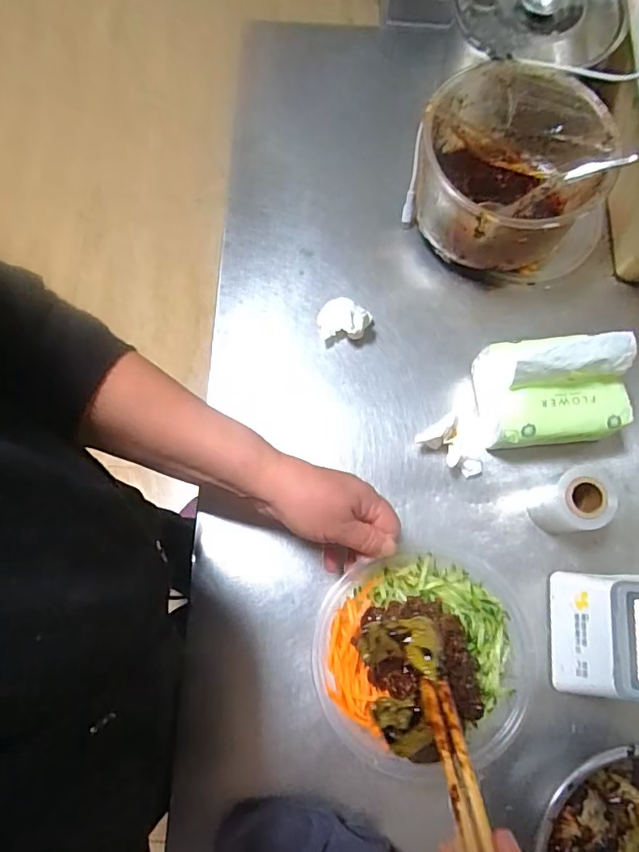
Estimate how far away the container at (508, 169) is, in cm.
52.8
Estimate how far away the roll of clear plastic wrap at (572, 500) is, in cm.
46.9
